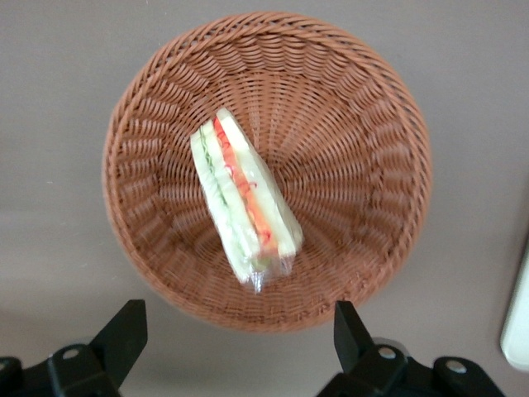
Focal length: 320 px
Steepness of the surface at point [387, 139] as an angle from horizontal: 63 deg
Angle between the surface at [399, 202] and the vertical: 29 deg
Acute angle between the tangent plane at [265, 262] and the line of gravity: 74 deg
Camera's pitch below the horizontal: 75 deg
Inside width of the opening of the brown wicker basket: 27.4 centimetres
